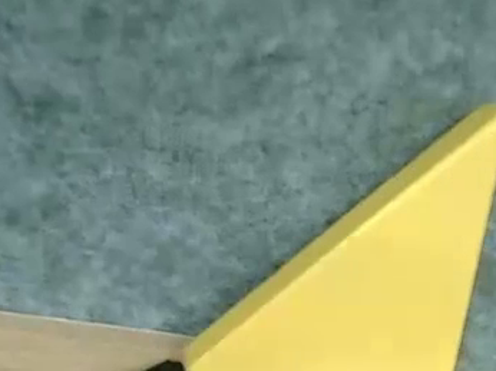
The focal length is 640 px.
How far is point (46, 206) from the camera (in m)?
0.119
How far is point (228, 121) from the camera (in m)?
0.113
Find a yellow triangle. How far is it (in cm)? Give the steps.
Position in the image: (331, 363)
Opposite edges: (245, 298), (457, 345)
Size in pixels = √((457 - 245)² + (345 - 298)²) = 217 px
Physical size ≈ 4.0 cm
Depth = focal length · physical size / size in pixels = 640 · 4.0 / 217 = 11.8 cm
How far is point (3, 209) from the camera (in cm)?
12.0
